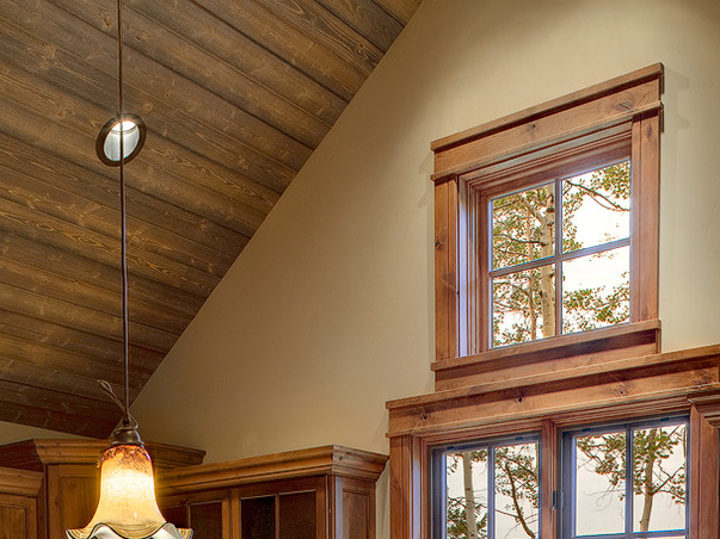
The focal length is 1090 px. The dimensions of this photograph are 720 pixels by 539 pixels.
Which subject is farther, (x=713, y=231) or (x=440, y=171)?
(x=440, y=171)

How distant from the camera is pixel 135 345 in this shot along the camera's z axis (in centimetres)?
542

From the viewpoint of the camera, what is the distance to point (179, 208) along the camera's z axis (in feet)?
16.1

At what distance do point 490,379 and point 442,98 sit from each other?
1226 millimetres

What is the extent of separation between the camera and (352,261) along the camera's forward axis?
15.9 ft

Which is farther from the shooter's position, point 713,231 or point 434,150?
point 434,150

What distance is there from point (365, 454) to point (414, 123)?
1.43m

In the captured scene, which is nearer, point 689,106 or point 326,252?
point 689,106

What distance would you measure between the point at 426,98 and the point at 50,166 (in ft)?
5.29

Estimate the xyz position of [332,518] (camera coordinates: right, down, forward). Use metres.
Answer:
(-0.11, 0.99, 4.32)

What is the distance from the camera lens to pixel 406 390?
14.9ft

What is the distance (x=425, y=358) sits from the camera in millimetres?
4512

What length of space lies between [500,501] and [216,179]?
6.23ft

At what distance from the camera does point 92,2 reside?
13.1 feet

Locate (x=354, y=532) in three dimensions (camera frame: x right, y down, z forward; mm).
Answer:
(-25, 1068, 4425)

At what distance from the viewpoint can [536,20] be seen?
4355mm

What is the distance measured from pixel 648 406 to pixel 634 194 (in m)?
0.76

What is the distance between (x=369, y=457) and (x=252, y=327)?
3.46 ft

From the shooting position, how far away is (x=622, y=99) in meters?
4.02

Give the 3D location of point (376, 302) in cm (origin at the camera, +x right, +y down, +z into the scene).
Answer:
(7, 14, 472)

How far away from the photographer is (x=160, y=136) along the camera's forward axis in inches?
180
